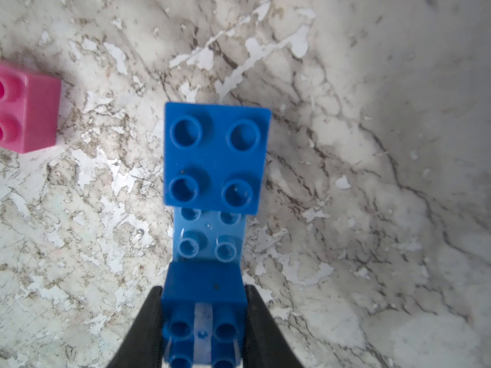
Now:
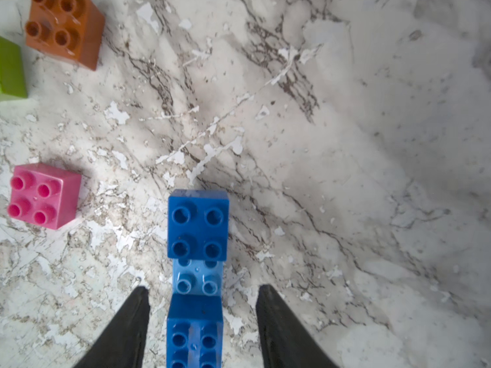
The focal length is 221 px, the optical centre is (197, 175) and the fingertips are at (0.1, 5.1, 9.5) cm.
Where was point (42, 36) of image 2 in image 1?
out of view
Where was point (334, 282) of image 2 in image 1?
[406, 258]
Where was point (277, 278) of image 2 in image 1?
[328, 245]
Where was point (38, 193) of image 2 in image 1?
out of view
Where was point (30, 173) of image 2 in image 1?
out of view
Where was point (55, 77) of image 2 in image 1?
out of view
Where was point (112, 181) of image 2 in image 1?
[105, 93]
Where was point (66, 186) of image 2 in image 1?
[33, 89]
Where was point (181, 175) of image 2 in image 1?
[207, 88]
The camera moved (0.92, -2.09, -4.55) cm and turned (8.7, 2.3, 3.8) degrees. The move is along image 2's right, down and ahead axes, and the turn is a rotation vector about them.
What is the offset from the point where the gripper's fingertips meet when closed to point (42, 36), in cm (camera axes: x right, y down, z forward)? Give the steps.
Match in image 1: out of view, so can't triangulate
Depth by eye ~ 11.9 cm
Right of the camera ~ -8.4 cm
Down from the camera ~ -7.0 cm
From the fingertips = (right, down, depth) - fingertips = (-8.4, -7.0, 11.9) - (0.1, 5.1, 9.5) = (-8.5, -12.1, 2.4) cm
If I closed now, would that point be between the fingertips? no
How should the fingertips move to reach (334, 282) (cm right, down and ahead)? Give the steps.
Match in image 1: (406, 258)
Lens distortion: small
With the camera's turn undone = (406, 258) rotated by (-8.7, -2.3, -3.8) degrees = (409, 280)
Disparity in x = 409 - 334 = 75 px
Pixels from centre = 409 - 197 = 212 px
Depth = (focal length * move right - pixels from centre * move ahead) / disparity = (221 * 0.92 - 212 * (-4.55)) / 75 = (203.32 - (-964.6)) / 75 = 1167.92 / 75 = 15.6 cm
Right of the camera ~ 9.7 cm
Down from the camera ~ 7.1 cm
From the fingertips = (right, down, depth) - fingertips = (9.7, 7.1, 15.6) - (0.1, 5.1, 9.5) = (9.6, 2.0, 6.1) cm
If I closed now, would that point be between the fingertips? no
